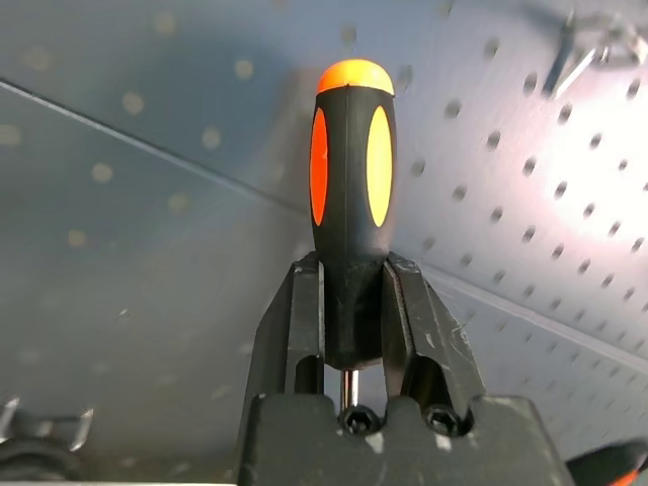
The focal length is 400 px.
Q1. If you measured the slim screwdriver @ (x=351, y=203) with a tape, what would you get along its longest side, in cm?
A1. 8.5

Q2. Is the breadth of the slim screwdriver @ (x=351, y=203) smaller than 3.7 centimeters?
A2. Yes

